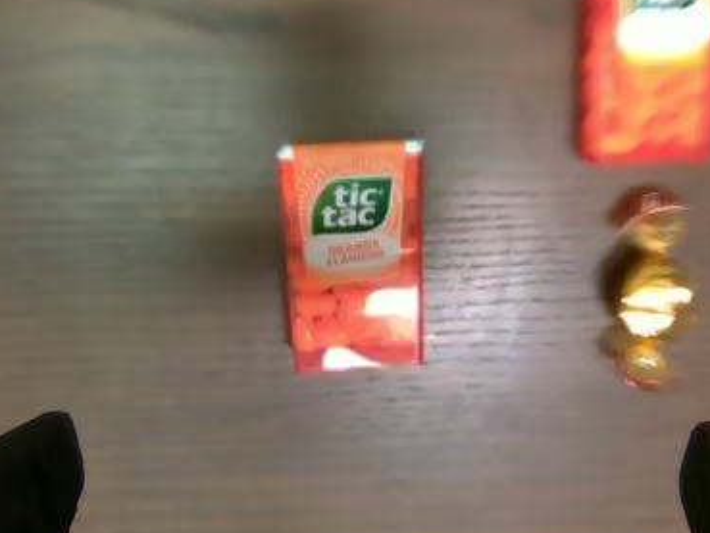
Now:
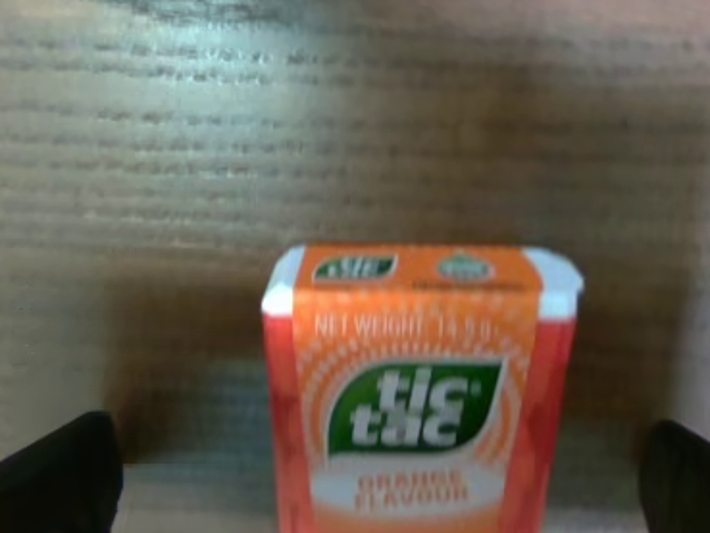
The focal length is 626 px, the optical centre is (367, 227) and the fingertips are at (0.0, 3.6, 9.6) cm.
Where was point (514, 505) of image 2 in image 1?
[407, 256]
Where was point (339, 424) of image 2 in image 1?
[317, 216]
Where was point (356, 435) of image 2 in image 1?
[326, 222]
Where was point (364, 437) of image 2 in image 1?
[329, 223]
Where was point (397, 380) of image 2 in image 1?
[343, 190]
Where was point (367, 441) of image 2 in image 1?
[331, 225]
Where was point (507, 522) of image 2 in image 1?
[404, 267]
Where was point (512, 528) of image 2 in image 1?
[407, 269]
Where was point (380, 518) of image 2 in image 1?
[340, 270]
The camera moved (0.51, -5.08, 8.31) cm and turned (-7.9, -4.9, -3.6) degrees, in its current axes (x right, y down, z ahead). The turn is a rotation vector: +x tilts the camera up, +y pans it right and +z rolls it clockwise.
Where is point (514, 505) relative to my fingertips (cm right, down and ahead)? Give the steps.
Same point in image 1: (407, 256)
Lens distortion: small
With the camera's turn undone = (407, 256) rotated by (7.9, 4.9, 3.6) degrees = (462, 174)
Parallax in y = 174 - 505 = -331 px
Pixels from centre = 174 - 227 = -53 px
Depth = (focal length * move down - pixels from centre * move ahead) / parallax = (626 * (-5.08) - (-53) * 8.31) / (-331) = (-3180.08 - (-440.43)) / (-331) = -2739.65 / (-331) = 8.3 cm
Right of the camera = (x - centre x) * depth / focal length = (514 - 367) * 8.3 / 626 = 1.9 cm
Down from the camera = (y - centre y) * depth / focal length = (505 - 227) * 8.3 / 626 = 3.7 cm
From the fingertips = (right, down, depth) - fingertips = (1.9, 3.7, 8.3) - (0.0, 3.6, 9.6) = (1.9, 0.1, -1.3) cm
Would closing now pinch that exact spot? maybe
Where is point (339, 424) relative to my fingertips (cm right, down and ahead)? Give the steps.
Same point in image 1: (317, 216)
Lens distortion: small
With the camera's turn undone = (317, 216) rotated by (7.9, 4.9, 3.6) degrees = (374, 128)
Parallax in y = 128 - 424 = -296 px
Pixels from centre = 128 - 227 = -99 px
Depth = (focal length * move down - pixels from centre * move ahead) / parallax = (626 * (-5.08) - (-99) * 8.31) / (-296) = (-3180.08 - (-822.69)) / (-296) = -2357.39 / (-296) = 8.0 cm
Right of the camera = (x - centre x) * depth / focal length = (339 - 367) * 8.0 / 626 = -0.4 cm
Down from the camera = (y - centre y) * depth / focal length = (424 - 227) * 8.0 / 626 = 2.5 cm
From the fingertips = (right, down, depth) - fingertips = (-0.4, 2.5, 8.0) - (0.0, 3.6, 9.6) = (-0.4, -1.1, -1.6) cm
Would closing now pinch that exact spot? maybe
